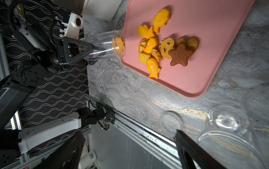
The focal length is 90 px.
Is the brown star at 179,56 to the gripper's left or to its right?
right
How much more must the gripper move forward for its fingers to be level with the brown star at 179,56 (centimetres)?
15.5 centimetres
